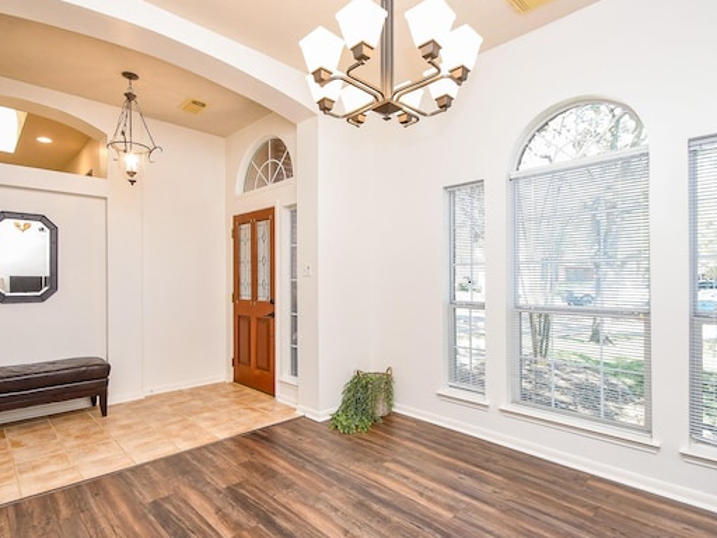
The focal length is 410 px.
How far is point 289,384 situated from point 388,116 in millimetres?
3237

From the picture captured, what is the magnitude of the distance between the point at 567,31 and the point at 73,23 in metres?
3.48

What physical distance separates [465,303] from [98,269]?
4016 mm

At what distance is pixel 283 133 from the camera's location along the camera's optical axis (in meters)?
4.73

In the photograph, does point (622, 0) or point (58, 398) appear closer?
point (622, 0)

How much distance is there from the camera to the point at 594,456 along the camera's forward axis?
2.92 m

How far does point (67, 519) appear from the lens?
2.42 meters

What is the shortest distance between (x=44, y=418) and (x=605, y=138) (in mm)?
5674

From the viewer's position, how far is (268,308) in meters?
4.91

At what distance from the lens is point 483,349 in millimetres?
3654

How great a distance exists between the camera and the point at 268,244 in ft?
16.3

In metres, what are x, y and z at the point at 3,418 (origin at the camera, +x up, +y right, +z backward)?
(-1.46, -3.47, -4.02)

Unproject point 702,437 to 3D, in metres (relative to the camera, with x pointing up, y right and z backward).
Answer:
(-1.06, 2.16, -2.55)

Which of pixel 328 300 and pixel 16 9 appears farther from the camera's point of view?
pixel 328 300

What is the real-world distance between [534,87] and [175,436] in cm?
422

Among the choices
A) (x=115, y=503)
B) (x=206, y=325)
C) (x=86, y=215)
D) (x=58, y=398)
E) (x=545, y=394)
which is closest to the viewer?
(x=115, y=503)

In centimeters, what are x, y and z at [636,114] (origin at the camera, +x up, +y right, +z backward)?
(105, 189, -282)

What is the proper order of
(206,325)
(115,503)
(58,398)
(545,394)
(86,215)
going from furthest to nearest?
(206,325), (86,215), (58,398), (545,394), (115,503)

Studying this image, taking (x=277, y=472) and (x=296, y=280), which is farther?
(x=296, y=280)

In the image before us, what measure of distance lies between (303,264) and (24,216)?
286cm

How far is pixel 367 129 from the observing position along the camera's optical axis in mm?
4502

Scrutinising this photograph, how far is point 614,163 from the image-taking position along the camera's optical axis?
2942 millimetres

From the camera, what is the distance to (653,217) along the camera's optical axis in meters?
2.71
